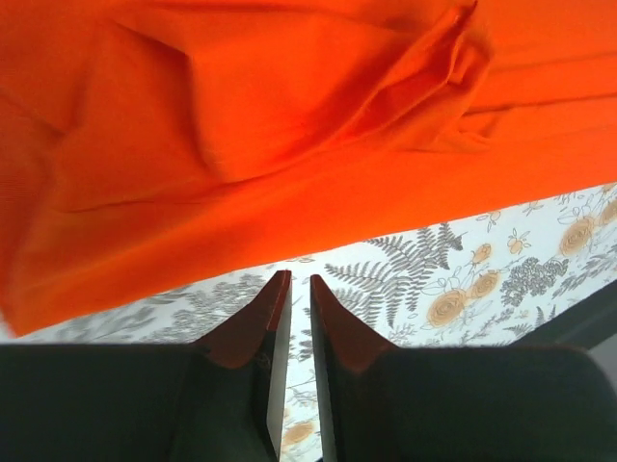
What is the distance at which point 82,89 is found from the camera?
0.505 feet

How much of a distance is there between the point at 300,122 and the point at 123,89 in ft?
0.26

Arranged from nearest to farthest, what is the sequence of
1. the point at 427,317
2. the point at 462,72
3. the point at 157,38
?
the point at 157,38
the point at 462,72
the point at 427,317

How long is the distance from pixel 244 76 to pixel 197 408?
144 millimetres

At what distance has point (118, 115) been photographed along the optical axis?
16.3cm

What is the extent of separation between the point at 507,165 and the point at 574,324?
0.29 m

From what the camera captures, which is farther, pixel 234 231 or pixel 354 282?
pixel 354 282

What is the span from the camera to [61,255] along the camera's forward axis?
182 mm

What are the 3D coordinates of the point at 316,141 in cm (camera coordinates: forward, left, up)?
(18.7, -0.8, 4.6)

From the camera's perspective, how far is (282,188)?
0.22 m

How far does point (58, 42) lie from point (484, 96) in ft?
0.73

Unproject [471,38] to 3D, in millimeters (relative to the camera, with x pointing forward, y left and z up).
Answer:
(187, -85, 98)

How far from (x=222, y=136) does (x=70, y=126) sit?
0.06m

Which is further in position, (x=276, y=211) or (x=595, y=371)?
(x=276, y=211)

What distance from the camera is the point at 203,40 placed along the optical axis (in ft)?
0.48

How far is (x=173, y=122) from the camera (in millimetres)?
171

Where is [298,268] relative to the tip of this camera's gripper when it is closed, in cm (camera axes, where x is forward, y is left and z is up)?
(10.2, 0.0, -0.4)

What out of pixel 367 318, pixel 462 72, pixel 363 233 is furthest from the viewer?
pixel 367 318

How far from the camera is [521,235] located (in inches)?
12.60

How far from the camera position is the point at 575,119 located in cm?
26.1

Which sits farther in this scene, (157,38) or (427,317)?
(427,317)

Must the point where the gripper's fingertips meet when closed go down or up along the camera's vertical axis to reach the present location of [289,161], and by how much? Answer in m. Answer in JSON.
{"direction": "up", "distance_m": 0.055}

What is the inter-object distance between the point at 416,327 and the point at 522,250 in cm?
11.6

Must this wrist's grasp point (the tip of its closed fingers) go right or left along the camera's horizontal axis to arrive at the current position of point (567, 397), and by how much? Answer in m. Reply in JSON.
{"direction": "right", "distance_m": 0.023}

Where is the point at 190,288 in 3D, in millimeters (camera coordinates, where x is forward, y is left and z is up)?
(230, 67, -33)

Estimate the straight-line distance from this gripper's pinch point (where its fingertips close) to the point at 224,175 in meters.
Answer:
0.07

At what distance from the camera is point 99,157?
16.8 cm
